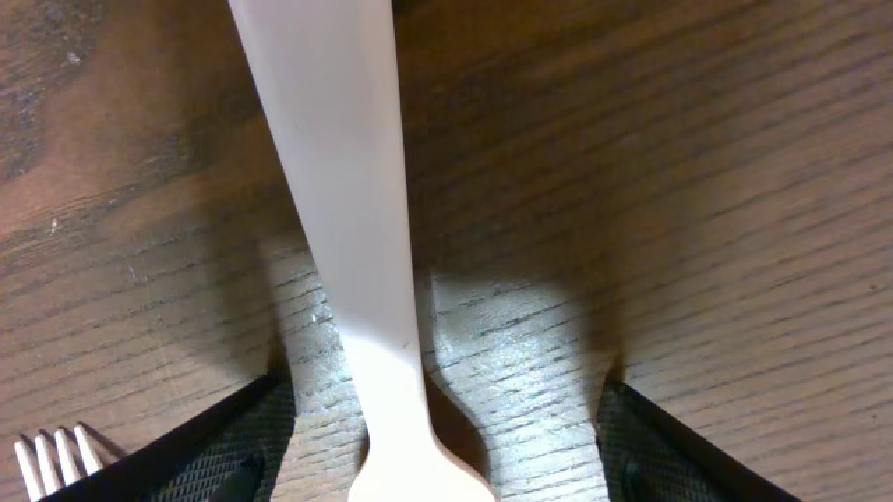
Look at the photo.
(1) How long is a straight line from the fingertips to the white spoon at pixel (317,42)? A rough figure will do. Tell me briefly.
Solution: Straight-line range from the fingertips to the white spoon at pixel (317,42): 73 millimetres.
